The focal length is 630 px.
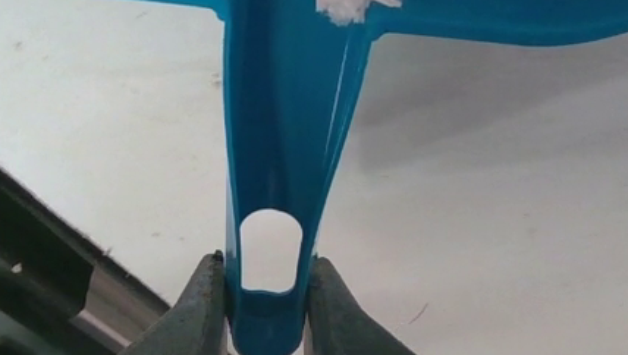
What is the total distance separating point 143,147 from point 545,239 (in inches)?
4.58

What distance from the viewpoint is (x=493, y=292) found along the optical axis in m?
0.21

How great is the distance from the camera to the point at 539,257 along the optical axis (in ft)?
0.63

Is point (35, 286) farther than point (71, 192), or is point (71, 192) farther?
point (35, 286)

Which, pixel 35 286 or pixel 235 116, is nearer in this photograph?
pixel 235 116

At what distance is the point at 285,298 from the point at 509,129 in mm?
70

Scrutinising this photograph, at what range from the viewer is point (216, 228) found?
186 millimetres

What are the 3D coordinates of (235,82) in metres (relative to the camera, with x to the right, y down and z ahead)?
(-0.013, -0.016, 0.104)

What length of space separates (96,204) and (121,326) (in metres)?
0.08

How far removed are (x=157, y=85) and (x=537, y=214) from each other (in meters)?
0.11

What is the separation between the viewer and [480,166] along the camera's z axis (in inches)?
6.44

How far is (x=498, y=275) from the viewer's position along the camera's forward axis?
0.660 ft

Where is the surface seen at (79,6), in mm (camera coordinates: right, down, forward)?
(-49, -35, 129)

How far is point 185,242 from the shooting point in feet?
0.63

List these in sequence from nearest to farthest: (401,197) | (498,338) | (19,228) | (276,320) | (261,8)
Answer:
(261,8), (276,320), (401,197), (19,228), (498,338)

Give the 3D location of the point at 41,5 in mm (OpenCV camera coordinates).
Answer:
(-57, -36, 129)

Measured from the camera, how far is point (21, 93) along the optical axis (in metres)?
0.15

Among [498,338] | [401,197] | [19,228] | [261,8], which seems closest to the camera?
[261,8]

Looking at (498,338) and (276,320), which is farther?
(498,338)

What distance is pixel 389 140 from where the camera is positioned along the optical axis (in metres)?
0.16

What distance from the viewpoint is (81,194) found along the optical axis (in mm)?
175

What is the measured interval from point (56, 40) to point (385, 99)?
0.244 feet

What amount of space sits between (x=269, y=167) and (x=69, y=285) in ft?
0.45
